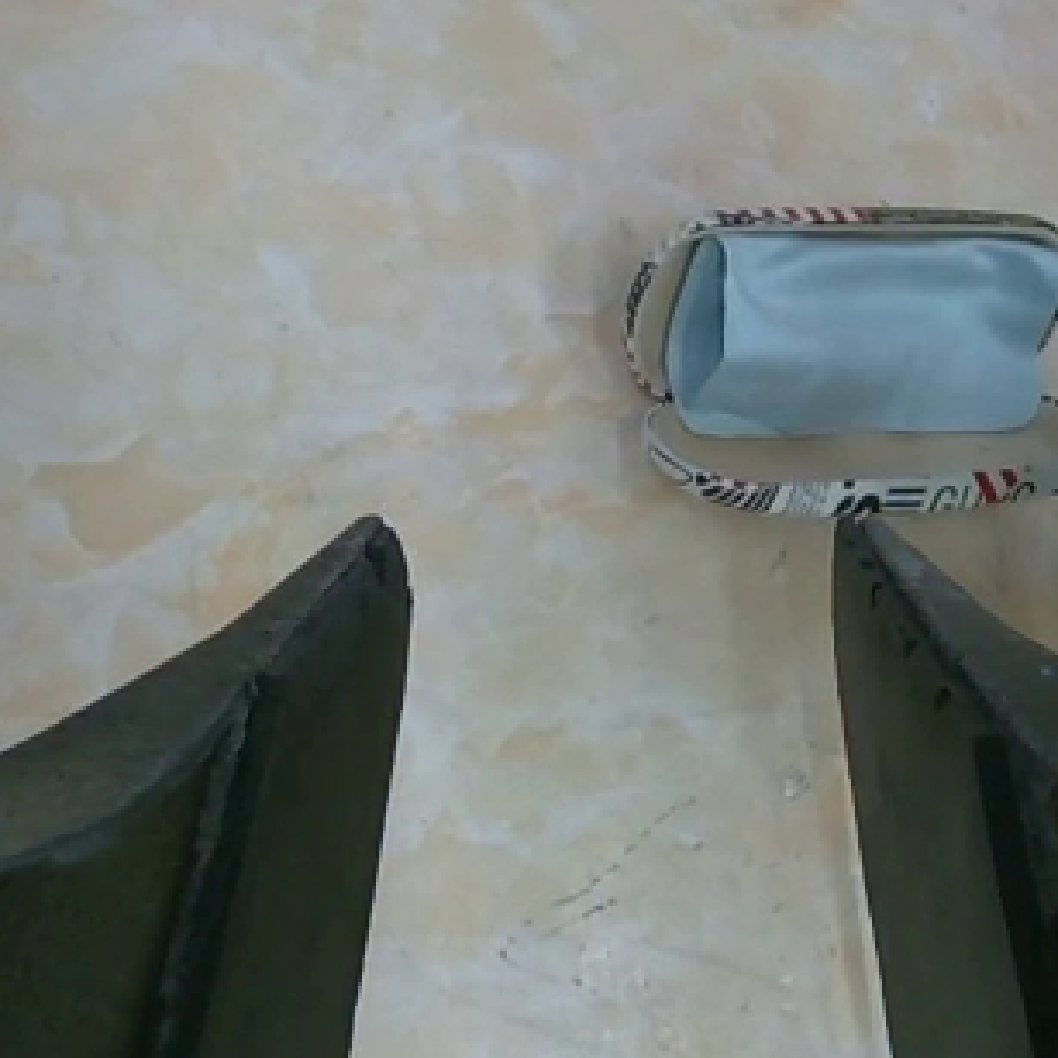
### I'm wondering whether the light blue cloth is less wide than 100 millimetres.
yes

### Tell me the distance between the camera and the light blue cloth. Give it in millimeters.
400

